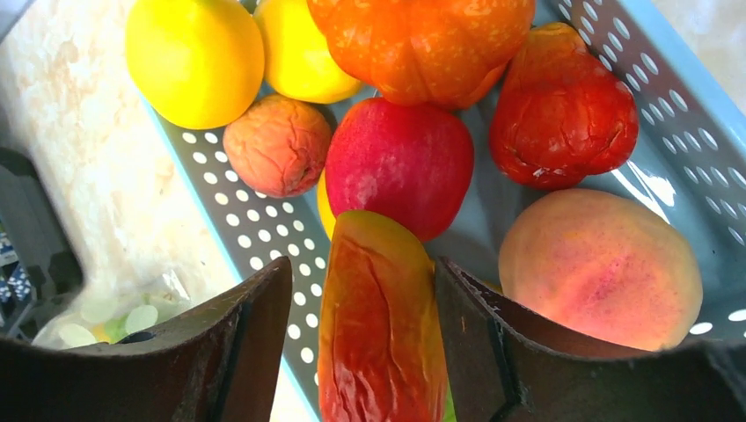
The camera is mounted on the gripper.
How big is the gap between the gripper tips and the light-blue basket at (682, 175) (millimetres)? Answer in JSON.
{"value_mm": 149}

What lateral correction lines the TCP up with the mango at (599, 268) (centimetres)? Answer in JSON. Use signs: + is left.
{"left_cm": -8.8}

